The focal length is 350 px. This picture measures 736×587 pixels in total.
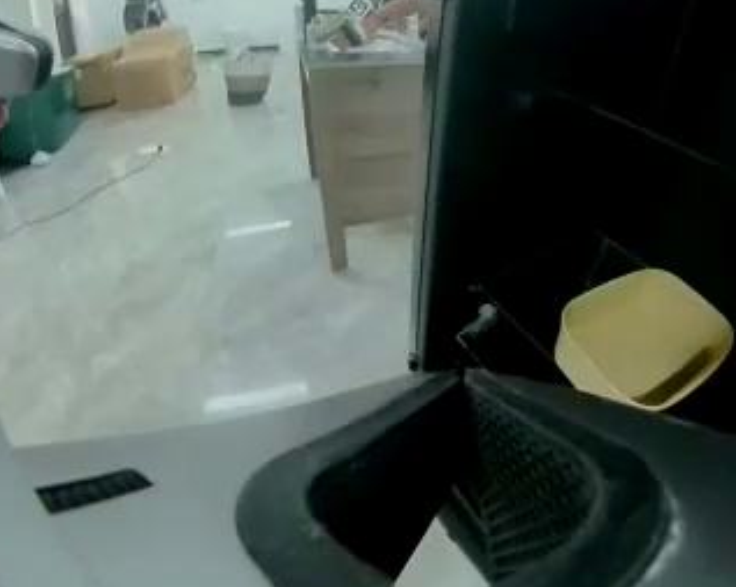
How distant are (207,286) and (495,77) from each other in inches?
52.57

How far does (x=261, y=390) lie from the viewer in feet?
3.442

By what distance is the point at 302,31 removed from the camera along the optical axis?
101.7 cm

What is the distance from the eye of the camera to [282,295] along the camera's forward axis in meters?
1.296

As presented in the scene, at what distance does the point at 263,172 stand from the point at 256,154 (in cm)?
28.0

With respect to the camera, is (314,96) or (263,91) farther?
(263,91)

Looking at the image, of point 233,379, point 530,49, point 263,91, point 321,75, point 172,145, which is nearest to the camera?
point 530,49

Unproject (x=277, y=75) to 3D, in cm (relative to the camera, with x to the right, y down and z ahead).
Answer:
(-114.7, -238.7, 357.1)

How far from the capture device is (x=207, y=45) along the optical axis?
14.171 ft

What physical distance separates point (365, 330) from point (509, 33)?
104.0 cm

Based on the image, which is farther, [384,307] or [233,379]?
[384,307]

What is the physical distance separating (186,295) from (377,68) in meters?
1.031

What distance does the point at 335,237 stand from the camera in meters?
1.236

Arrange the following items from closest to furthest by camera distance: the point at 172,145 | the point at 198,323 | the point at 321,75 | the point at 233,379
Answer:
the point at 321,75, the point at 233,379, the point at 198,323, the point at 172,145

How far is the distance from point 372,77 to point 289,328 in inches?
31.95

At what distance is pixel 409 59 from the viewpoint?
2.901ft

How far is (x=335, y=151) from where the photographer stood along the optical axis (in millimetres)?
1001

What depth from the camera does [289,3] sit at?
408.7cm

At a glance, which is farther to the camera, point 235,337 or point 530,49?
point 235,337

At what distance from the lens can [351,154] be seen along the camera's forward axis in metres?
1.016

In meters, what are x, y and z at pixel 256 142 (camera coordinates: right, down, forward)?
(-0.777, -0.959, 2.231)

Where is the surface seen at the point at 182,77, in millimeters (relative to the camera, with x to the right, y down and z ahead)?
(-1985, -2005, 3062)

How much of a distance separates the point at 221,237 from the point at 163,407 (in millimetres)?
767
